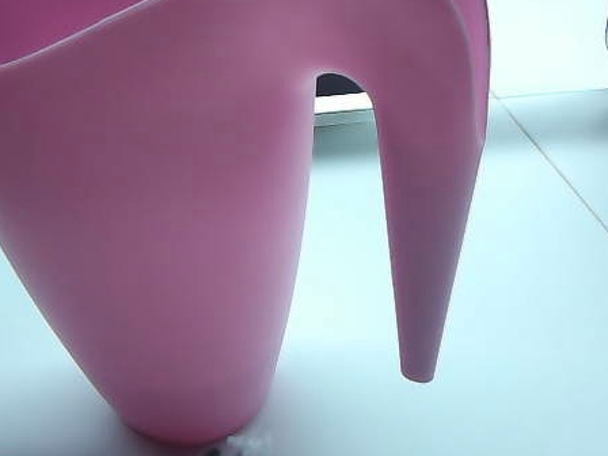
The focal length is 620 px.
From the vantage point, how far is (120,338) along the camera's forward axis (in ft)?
0.74

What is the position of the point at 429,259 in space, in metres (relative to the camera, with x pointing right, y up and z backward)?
(0.040, -0.010, -0.197)

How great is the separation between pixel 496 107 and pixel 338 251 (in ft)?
0.92

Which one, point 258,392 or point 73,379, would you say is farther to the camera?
point 73,379

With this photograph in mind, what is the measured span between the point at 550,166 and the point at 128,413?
367 millimetres

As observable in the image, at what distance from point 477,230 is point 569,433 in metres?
0.17

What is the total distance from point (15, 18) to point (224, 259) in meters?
0.15

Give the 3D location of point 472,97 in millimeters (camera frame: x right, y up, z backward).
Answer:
(45, 35, -166)

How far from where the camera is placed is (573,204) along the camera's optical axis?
0.43 metres

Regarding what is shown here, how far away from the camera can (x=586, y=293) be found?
1.154 ft

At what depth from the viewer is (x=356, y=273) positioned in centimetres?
38.5

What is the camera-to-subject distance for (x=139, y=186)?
0.18 meters

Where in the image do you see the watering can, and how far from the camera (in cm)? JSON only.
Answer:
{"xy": [186, 179], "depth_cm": 18.4}

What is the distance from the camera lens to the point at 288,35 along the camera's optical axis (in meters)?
0.17

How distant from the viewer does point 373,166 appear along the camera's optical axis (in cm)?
51.0

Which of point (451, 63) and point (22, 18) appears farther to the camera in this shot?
point (22, 18)

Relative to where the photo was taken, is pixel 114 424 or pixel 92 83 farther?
pixel 114 424

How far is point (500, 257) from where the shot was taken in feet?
1.27
